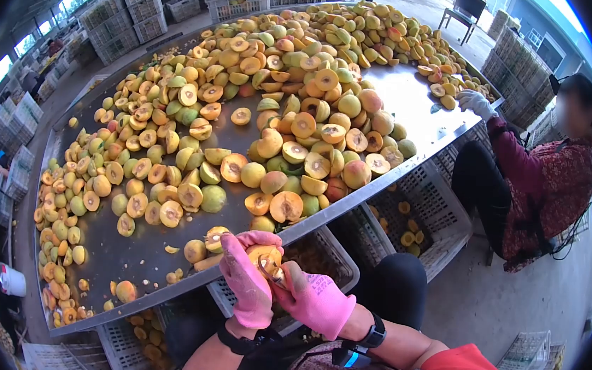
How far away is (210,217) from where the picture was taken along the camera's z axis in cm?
45.5

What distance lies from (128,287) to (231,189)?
36.7cm

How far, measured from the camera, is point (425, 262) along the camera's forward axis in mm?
644

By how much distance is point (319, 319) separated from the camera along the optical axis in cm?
25.7

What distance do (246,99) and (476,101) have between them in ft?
2.474

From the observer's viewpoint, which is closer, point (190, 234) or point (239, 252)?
point (239, 252)

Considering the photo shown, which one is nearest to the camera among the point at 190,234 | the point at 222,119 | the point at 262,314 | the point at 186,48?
the point at 262,314

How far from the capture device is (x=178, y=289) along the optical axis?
33.8 cm

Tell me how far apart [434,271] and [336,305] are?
1.473 feet

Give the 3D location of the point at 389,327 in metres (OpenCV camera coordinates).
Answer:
(0.156, 0.233, 0.278)

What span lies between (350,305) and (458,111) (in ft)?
2.599

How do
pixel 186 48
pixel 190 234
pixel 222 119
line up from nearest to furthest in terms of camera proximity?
pixel 190 234
pixel 222 119
pixel 186 48

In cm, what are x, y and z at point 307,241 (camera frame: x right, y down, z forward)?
(4.2, 20.9, 78.2)

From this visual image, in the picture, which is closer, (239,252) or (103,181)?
(239,252)

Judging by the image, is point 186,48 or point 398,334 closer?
point 398,334

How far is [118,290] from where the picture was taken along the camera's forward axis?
1.138ft

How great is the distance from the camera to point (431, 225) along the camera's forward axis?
78.5cm

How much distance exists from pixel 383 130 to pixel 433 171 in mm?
330

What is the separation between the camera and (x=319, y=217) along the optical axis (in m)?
0.411

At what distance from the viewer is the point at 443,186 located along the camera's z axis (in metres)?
0.650

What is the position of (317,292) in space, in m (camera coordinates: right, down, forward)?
(0.031, 0.149, 0.273)

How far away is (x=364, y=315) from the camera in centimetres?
27.4

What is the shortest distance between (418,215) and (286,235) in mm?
703
